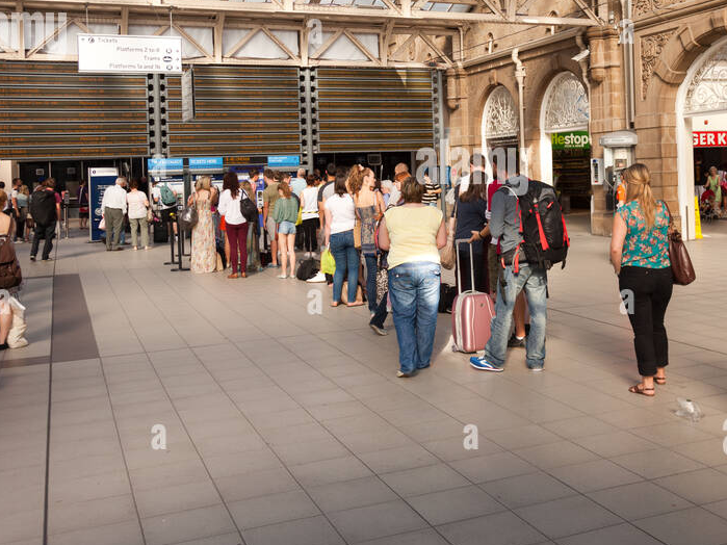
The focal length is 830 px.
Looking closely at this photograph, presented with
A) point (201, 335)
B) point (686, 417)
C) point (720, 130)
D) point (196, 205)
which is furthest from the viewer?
point (720, 130)

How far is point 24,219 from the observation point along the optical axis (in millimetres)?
21898

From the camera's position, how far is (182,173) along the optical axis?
21.9 metres

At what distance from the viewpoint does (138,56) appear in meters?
16.4

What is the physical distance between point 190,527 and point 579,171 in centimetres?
2225

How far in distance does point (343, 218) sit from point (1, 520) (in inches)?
224

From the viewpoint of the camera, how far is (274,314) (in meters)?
9.50

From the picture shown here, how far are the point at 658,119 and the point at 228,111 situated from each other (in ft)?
36.9

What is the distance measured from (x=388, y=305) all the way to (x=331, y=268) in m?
2.05

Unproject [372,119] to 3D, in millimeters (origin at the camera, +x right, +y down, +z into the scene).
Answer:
(278, -4227, 22755)

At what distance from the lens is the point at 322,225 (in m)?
10.9

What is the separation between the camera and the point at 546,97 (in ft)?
64.4

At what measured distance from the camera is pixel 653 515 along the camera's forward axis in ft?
11.4

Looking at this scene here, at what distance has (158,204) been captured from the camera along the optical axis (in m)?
20.5

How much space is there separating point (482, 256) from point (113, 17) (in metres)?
17.0

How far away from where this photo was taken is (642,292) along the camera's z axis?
17.3ft

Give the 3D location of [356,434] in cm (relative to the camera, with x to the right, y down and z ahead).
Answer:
(-3, 93, 495)

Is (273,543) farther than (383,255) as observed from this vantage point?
No

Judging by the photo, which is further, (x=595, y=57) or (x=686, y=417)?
(x=595, y=57)

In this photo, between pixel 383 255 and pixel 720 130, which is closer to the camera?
pixel 383 255

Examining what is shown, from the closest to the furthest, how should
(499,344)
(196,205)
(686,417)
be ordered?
(686,417) → (499,344) → (196,205)

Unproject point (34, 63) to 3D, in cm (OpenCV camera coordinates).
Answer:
(-769, -497, 2054)

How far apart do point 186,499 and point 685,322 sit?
209 inches
